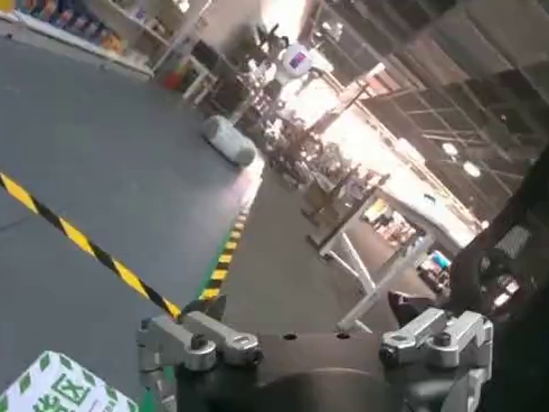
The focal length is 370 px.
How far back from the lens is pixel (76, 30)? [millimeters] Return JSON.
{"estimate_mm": 2540}
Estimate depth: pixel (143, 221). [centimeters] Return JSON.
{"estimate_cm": 142.6}
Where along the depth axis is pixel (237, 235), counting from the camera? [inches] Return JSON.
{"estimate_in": 82.4}
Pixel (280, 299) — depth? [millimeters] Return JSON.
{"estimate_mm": 1796}
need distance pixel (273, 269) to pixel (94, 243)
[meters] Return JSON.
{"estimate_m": 1.150}
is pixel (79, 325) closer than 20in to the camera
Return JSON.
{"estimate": false}
